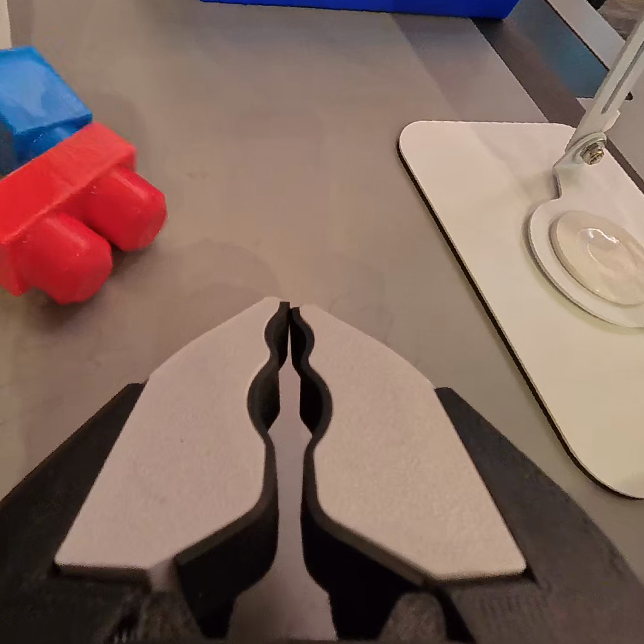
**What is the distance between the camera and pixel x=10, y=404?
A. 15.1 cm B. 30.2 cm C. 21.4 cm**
A

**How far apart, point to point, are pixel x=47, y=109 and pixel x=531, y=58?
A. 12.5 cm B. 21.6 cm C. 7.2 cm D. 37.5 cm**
D

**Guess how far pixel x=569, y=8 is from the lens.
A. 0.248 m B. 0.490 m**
B

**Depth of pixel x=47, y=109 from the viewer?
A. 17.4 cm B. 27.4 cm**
A

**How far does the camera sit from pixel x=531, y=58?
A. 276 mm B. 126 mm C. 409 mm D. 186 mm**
C

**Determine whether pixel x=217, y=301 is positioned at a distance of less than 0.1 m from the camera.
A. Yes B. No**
B

